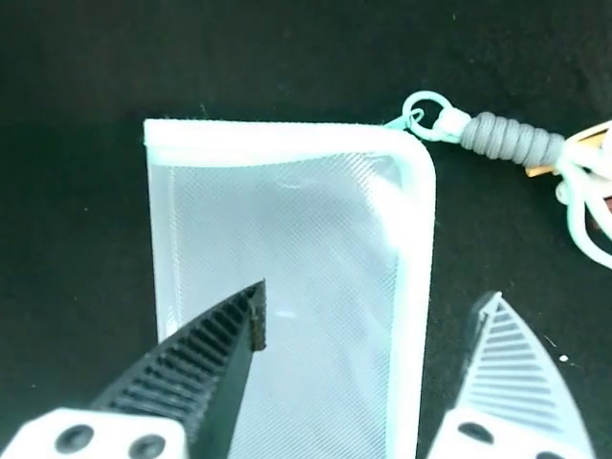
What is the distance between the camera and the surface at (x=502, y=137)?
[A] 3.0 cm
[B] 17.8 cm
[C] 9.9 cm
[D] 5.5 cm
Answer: [B]
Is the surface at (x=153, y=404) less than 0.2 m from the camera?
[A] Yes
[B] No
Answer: [A]
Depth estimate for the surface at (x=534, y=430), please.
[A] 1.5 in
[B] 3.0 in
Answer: [B]
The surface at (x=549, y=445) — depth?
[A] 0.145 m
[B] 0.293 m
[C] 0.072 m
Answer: [C]
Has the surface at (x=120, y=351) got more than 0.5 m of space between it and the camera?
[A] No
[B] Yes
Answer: [A]
